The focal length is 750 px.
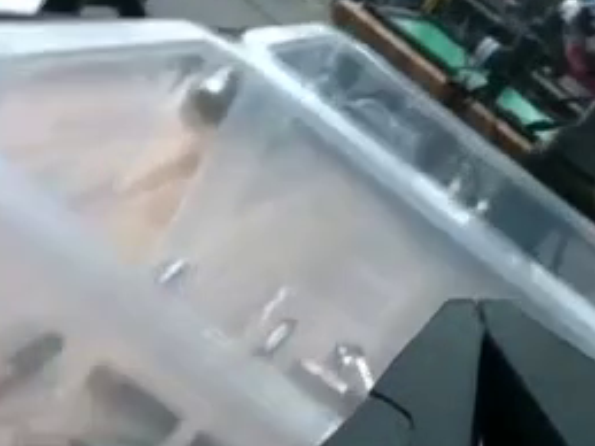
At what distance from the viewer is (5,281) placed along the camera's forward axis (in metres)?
0.175

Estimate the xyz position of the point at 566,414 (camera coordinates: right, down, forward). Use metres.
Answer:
(0.025, 0.018, 0.067)

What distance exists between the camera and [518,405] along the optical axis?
0.078 metres

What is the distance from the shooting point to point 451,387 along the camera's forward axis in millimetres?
74

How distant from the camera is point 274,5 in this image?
5014 mm

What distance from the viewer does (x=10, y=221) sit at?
156mm

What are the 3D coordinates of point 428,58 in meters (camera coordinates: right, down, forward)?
(0.374, -0.466, 2.073)

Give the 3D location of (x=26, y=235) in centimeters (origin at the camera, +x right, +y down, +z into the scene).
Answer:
(-5.2, 0.2, 15.6)

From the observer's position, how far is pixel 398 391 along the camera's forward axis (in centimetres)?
7.3

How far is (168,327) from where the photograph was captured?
157mm

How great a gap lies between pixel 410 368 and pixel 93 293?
94 mm

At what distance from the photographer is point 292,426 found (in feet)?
0.509

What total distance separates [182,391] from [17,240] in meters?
0.045

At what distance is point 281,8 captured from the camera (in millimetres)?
5028
